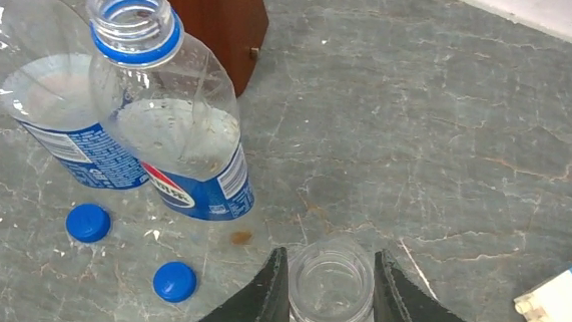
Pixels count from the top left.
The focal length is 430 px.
If the robot must leave behind whichever item appears nearer the top of the photo, which of the cap near x=86, y=224 or the bottle near x=12, y=33 does it take? -> the cap
If this photo were rotated 180 degrees, which would then sit nearer the bottom edge, the cap near x=86, y=224 or the bottle near x=12, y=33? -> the bottle
Someone sharing the camera's viewpoint is told to glance toward the cap near x=86, y=224. With 12 o'clock straight ahead, should they glance nearer 9 o'clock or 3 o'clock? -> 9 o'clock
Which direction, right or left, would a camera pan that heads away from the bottle near x=12, y=33? -> right
